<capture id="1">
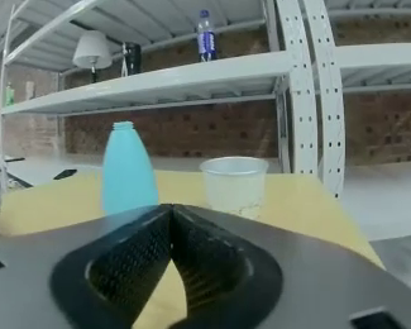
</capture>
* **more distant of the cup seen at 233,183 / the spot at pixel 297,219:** The spot at pixel 297,219.
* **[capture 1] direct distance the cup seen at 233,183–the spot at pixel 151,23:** 103.1 centimetres.
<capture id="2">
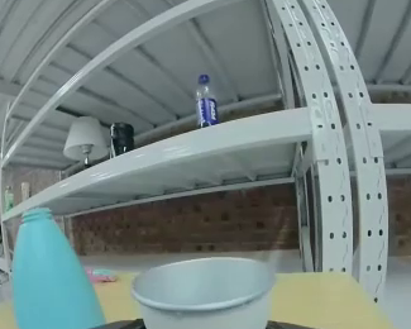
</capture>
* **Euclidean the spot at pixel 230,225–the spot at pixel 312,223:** 41.5 centimetres.
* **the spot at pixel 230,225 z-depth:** 97.0 centimetres.
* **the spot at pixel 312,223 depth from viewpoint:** 75.4 centimetres.
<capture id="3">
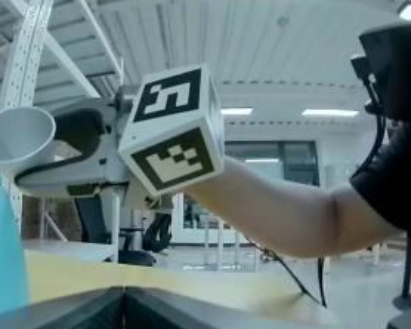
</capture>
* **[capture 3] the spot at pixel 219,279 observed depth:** 36.7 centimetres.
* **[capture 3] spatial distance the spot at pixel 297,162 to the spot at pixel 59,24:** 561.3 centimetres.
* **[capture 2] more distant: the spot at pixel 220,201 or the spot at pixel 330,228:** The spot at pixel 220,201.
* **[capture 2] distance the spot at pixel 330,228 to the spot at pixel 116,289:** 38.7 centimetres.
